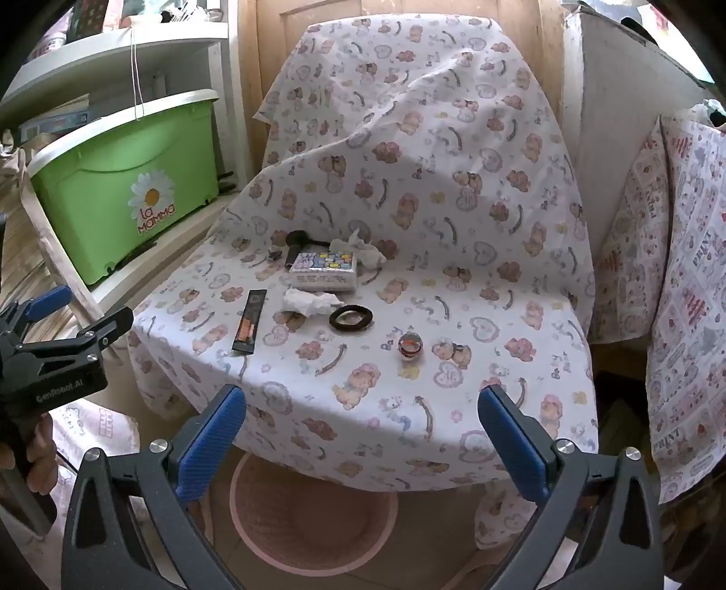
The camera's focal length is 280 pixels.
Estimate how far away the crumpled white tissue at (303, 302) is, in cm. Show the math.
Actual span ≈ 5.7 cm
Edge pixels: (282, 300), (336, 307)
Span in pixels = √((336 - 282)² + (307 - 300)²) = 54 px
Distance from the camera = focal length × actual span / span in pixels = 280 × 5.7 / 54 = 29.6 cm
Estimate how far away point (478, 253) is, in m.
0.329
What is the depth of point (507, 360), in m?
0.234
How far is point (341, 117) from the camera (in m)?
0.370
